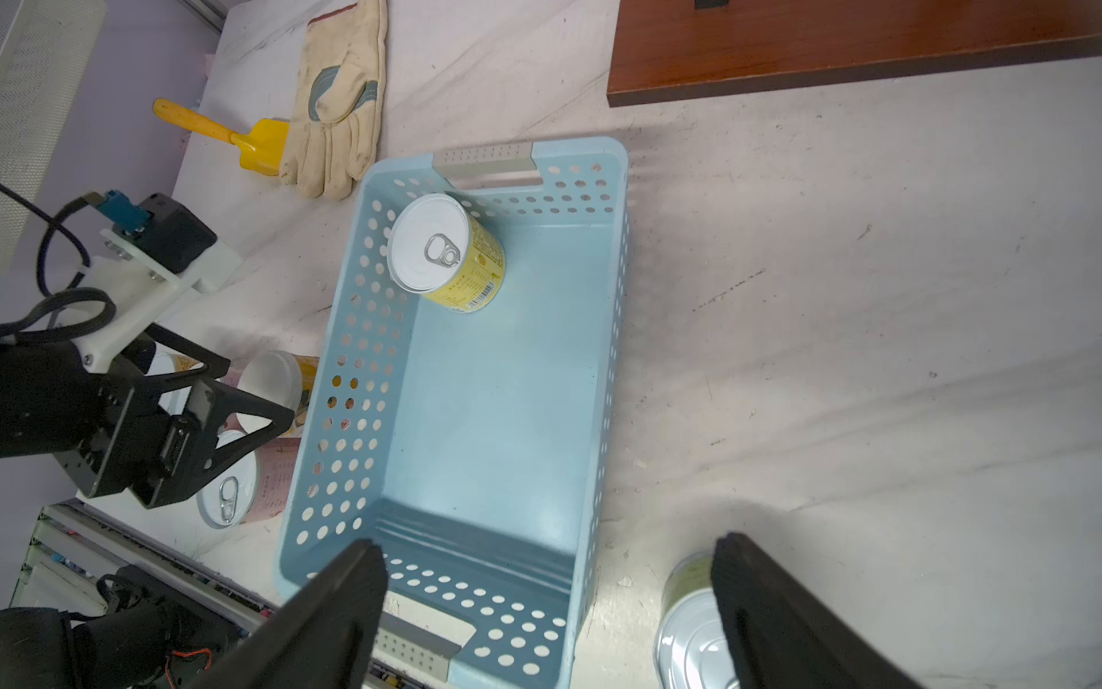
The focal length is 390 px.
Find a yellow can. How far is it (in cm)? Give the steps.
Pixel: (445, 259)
Endpoints: (392, 228), (504, 275)
Apparent size = sqrt((504 - 392)^2 + (275 - 228)^2) = 121 px
Physical size ≈ 9.5 cm
Distance = focal length * physical size / apparent size = 390 * 9.5 / 121 = 30.6 cm
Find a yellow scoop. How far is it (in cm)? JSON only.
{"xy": [262, 144], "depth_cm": 49.4}
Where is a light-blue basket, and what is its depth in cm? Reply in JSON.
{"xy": [453, 451], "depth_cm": 32.2}
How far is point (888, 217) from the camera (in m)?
0.250
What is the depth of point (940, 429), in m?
0.221
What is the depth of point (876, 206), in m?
0.254
